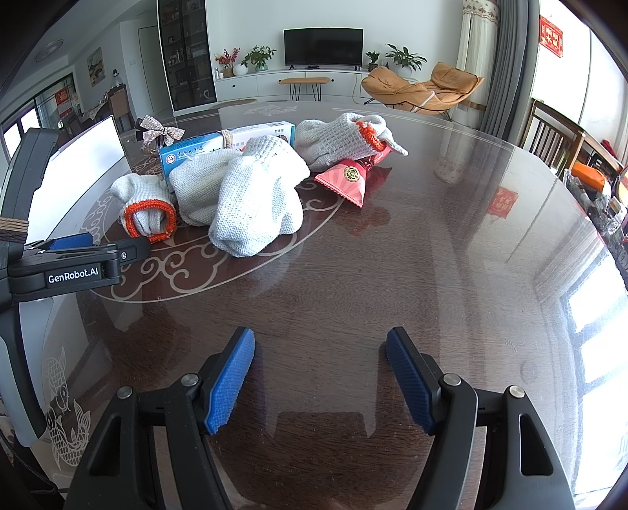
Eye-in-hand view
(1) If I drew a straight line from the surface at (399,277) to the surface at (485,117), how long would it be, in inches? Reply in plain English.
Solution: The 3D distance between the surface at (399,277) and the surface at (485,117) comes to 104.8 inches.
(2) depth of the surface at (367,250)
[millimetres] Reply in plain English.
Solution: The surface at (367,250) has a depth from the camera of 161 millimetres.
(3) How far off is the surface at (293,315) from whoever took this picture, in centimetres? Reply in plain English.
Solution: The camera is separated from the surface at (293,315) by 13.2 centimetres.
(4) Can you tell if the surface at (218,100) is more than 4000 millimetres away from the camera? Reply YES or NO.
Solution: NO
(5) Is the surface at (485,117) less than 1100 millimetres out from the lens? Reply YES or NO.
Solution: NO
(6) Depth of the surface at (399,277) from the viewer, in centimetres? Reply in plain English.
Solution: Relative to the camera, the surface at (399,277) sits at a depth of 14.7 centimetres.
